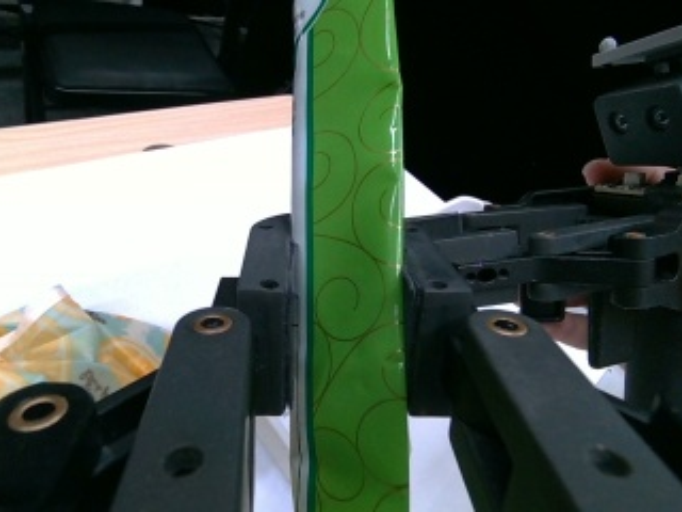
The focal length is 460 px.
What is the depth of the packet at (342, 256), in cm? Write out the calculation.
Real span ≈ 2.0 cm
Edge pixels: (295, 256), (401, 256)
Span in pixels = 401 - 295 = 106 px
Distance = focal length · real span / span in pixels = 460 · 2.0 / 106 = 8.7 cm
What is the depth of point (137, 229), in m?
0.35
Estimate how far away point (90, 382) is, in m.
0.19
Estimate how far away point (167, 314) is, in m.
0.30
